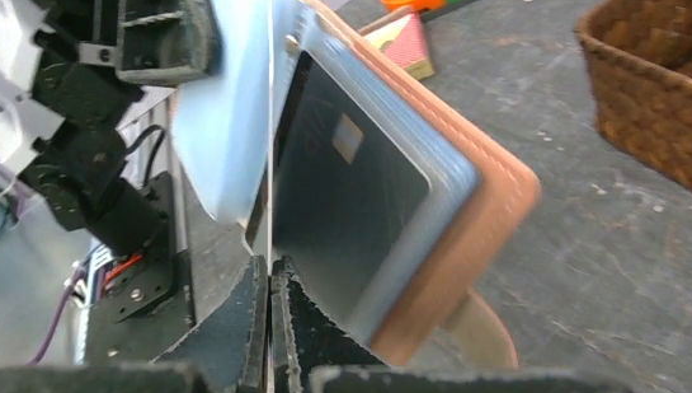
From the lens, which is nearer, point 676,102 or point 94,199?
point 676,102

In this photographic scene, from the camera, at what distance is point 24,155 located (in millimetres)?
415

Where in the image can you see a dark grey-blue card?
(357, 196)

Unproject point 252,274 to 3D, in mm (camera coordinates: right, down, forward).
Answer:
(-22, 18, 124)

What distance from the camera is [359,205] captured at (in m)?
0.146

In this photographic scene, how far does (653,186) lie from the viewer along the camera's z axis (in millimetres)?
328

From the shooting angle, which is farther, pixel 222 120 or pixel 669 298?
pixel 669 298

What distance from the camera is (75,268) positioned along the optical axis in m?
0.568

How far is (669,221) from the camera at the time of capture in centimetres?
30.9

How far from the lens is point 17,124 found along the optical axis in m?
0.404

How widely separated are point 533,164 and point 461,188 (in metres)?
0.276

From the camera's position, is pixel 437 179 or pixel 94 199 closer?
pixel 437 179

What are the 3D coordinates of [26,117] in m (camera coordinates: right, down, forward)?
(-0.253, -0.063, 0.406)

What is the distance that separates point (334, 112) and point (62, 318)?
19.23 inches

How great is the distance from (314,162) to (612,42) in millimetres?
257

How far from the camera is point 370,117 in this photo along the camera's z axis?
13.7 cm

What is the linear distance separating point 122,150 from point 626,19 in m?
0.392

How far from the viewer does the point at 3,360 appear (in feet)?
1.718
